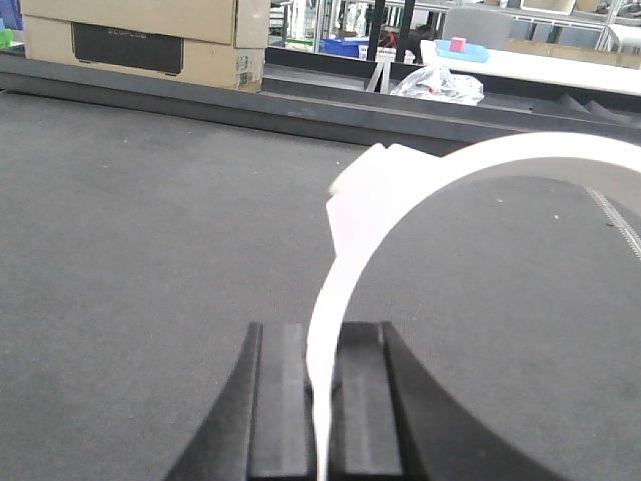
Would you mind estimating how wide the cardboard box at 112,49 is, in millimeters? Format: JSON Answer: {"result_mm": 87}
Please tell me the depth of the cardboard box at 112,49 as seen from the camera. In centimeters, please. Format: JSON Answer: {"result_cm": 106.0}
